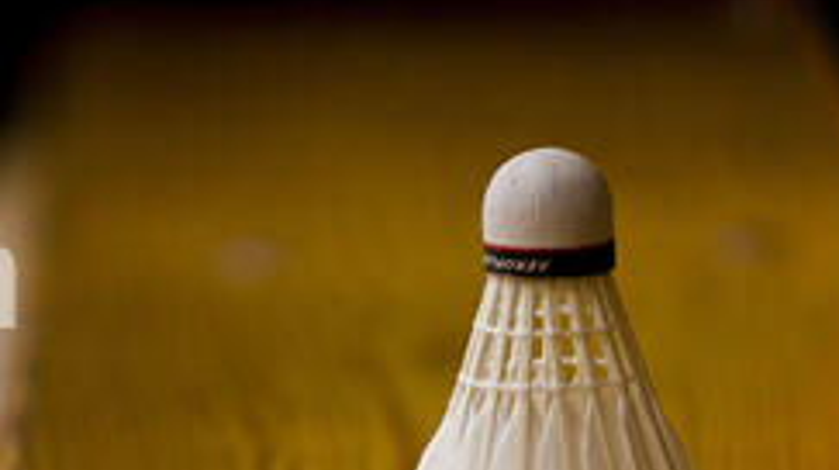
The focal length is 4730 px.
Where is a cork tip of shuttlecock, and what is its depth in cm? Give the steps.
Position in the image: (547, 202)
Endpoints: (485, 205), (609, 202)
Span in the image = √((609 - 485)² + (205 - 202)²) = 124 px
Actual span ≈ 2.6 cm
Distance from the camera = focal length × actual span / span in the image = 4730 × 2.6 / 124 = 99.2 cm
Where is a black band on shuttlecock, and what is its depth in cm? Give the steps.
Position in the image: (550, 260)
Endpoints: (485, 260), (616, 260)
Span in the image = 616 - 485 = 131 px
Actual span ≈ 2.7 cm
Distance from the camera = focal length × actual span / span in the image = 4730 × 2.7 / 131 = 97.5 cm
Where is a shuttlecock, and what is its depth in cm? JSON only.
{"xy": [550, 402], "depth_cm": 97.2}
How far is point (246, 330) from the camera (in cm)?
127.8
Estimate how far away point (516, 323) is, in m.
0.980
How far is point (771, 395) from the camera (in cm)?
117.9
